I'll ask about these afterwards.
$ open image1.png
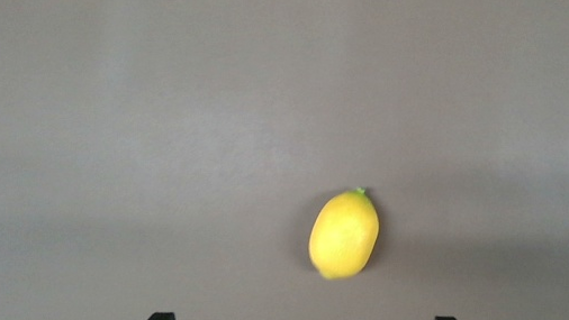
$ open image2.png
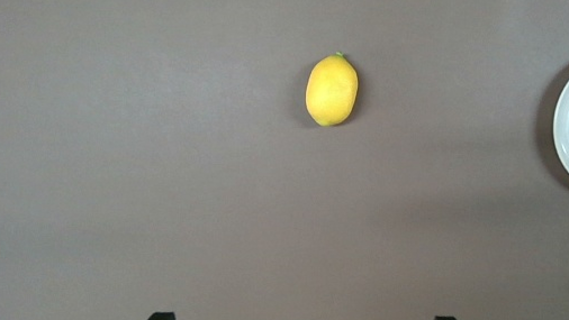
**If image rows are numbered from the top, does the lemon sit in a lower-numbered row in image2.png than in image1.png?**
yes

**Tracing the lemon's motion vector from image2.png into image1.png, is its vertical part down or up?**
down

